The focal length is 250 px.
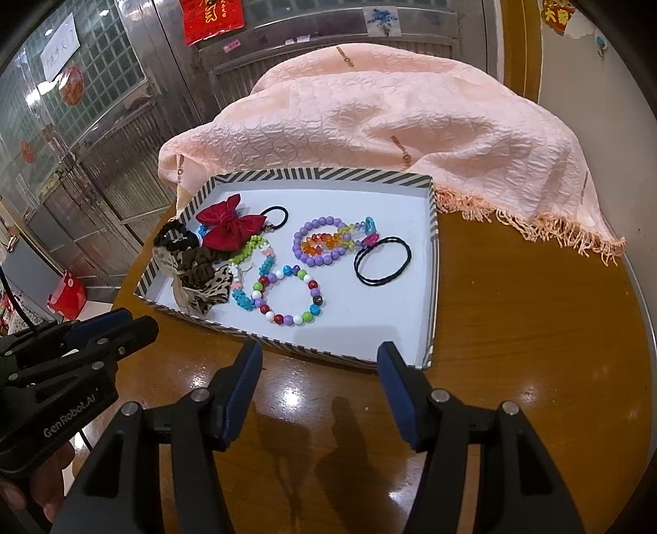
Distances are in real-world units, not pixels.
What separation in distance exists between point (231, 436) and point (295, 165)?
37.2cm

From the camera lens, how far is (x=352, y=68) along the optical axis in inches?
14.62

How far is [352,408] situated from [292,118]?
0.35 meters

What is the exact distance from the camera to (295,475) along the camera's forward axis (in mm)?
156

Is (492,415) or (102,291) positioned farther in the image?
(102,291)

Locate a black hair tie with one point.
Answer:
[383,263]

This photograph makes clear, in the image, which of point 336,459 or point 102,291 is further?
point 102,291

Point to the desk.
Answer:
(534,328)

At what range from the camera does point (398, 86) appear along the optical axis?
1.007 ft

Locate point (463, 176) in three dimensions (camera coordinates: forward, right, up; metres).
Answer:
(0.284, 0.201, 0.145)

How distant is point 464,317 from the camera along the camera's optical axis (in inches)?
8.07

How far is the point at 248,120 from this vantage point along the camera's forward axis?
30.2cm

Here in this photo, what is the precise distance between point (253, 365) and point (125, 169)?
107.6 centimetres

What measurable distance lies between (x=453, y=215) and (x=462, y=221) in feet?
0.05

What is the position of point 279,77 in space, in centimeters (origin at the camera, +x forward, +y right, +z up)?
(42.1, -8.5, 45.1)

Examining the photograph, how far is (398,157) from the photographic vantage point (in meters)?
0.32

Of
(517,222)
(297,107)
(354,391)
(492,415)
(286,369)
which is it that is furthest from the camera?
(297,107)

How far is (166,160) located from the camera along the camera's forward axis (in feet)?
1.10

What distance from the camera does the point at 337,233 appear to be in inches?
10.67
